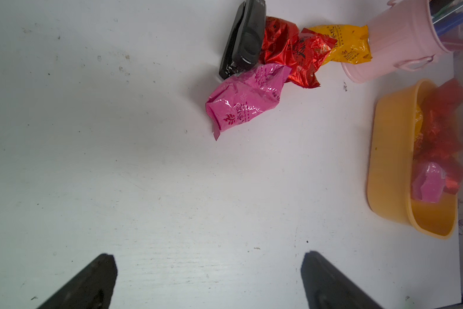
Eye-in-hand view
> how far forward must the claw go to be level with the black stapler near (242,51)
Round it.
About 0.18 m.
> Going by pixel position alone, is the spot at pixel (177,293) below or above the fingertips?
Below.
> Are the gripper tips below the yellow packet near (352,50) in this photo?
Yes.
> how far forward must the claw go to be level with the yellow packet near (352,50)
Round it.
About 0.27 m.
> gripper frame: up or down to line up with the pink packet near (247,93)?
Up.
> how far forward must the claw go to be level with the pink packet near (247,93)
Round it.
About 0.15 m.
